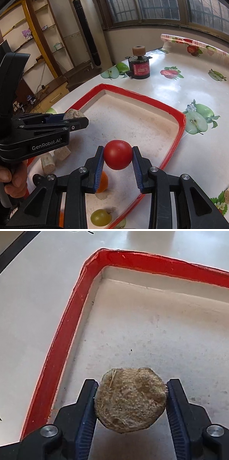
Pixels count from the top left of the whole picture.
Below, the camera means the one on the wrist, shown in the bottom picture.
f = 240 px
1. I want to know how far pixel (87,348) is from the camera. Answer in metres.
Somewhere near 0.164 metres.
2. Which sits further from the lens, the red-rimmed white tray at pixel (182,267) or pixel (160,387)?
Probably the red-rimmed white tray at pixel (182,267).
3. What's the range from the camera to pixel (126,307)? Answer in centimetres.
Maybe 18.1 centimetres.
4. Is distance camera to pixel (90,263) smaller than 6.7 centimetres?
no
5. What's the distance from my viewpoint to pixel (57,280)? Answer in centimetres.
Roughly 18.5 centimetres.
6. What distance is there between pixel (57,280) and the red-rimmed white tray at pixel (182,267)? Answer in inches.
Roughly 4.0 inches.
